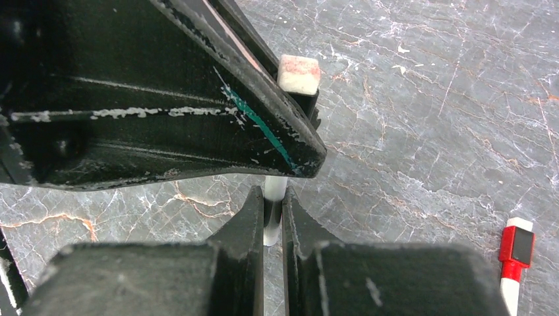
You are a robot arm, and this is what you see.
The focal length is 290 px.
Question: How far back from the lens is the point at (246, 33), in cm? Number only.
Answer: 7.9

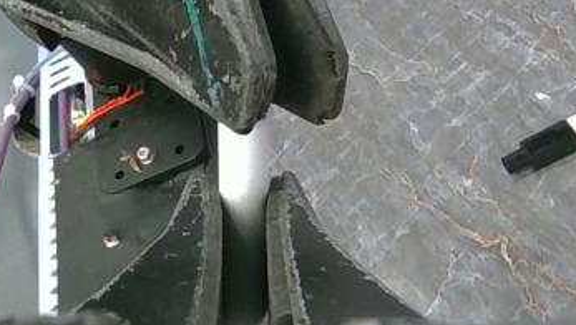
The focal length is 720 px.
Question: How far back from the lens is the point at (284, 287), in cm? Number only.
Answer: 9.0

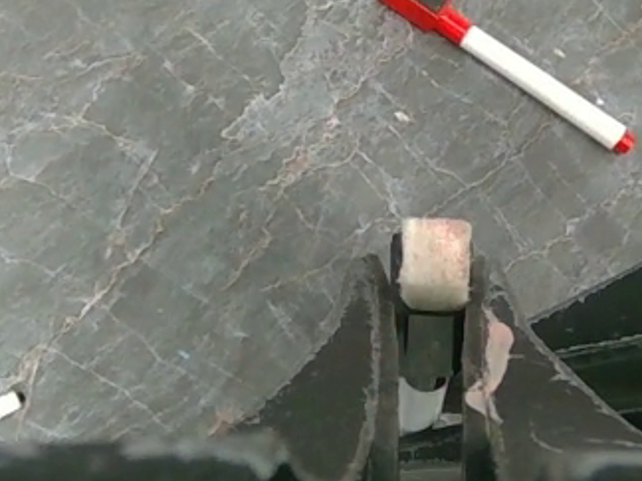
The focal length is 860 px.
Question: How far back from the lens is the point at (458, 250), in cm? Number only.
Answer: 12.0

